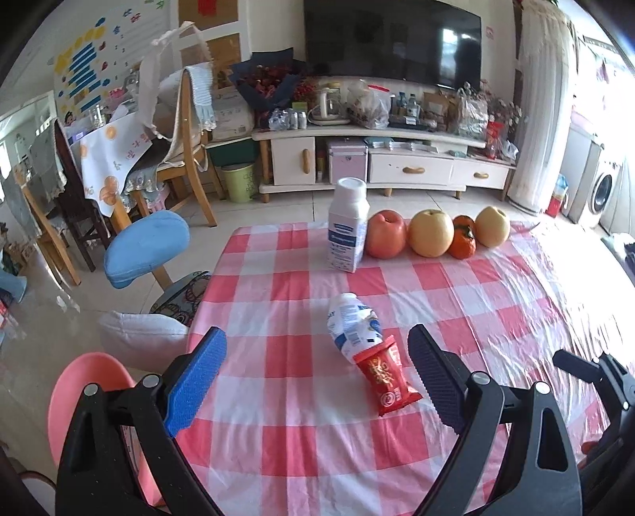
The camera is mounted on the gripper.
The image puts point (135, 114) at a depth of 76.2 cm.
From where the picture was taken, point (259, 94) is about 104.0 cm away.
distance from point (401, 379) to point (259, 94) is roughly 135.8 cm
